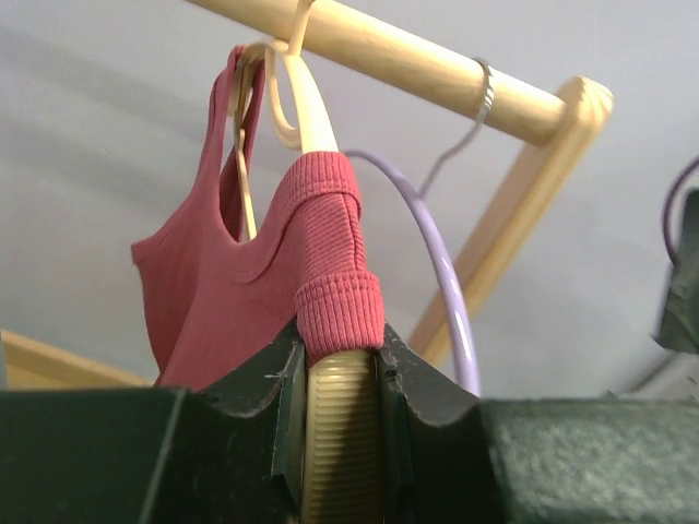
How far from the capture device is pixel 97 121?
0.471 meters

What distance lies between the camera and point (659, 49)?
405 mm

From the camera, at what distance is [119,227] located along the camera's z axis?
0.540m

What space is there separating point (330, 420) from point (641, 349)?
25.39 inches

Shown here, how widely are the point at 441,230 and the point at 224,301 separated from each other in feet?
1.216

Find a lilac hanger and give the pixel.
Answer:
(440, 271)

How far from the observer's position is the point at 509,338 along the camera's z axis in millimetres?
591

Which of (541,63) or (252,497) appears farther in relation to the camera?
(541,63)

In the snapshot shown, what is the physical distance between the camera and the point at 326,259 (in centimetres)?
12.1

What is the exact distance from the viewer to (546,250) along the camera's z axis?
1.698 feet

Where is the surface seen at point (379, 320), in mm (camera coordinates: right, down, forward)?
(7, 14, 112)

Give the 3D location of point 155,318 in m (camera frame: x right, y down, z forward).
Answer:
(-0.127, 0.034, 0.275)

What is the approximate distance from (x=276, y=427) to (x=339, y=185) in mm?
81

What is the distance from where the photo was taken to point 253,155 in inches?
18.90

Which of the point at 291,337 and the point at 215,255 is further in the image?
the point at 215,255

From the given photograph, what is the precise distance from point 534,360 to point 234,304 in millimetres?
545

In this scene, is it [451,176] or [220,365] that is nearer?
[220,365]

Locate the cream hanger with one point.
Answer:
(315,115)

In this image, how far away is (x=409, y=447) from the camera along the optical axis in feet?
0.232

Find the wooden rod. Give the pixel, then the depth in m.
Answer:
[416,59], 0.223 m
